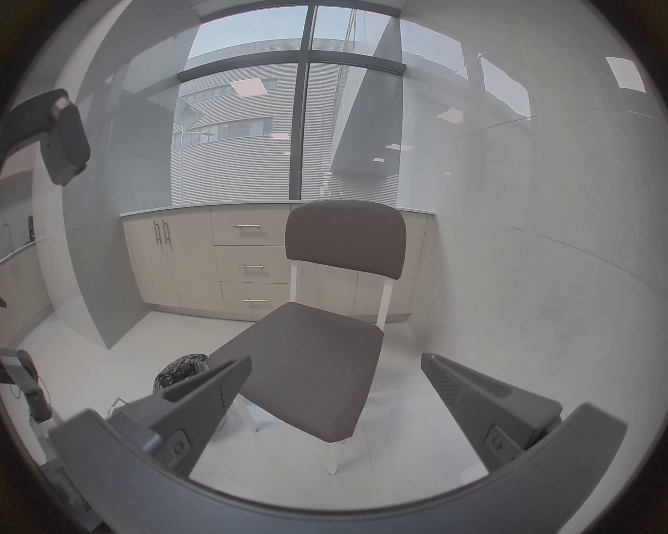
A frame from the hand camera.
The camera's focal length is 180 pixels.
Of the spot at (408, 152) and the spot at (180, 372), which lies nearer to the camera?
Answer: The spot at (180, 372)
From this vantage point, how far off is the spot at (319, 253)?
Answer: Roughly 0.562 m
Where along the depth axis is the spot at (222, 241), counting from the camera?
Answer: Roughly 0.893 m
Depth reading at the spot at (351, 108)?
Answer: Roughly 1.043 m
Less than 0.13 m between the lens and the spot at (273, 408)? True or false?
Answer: False
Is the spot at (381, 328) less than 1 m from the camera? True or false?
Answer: True
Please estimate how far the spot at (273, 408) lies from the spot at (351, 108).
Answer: Roughly 1.630 m
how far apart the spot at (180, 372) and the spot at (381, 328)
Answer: Roughly 0.762 m
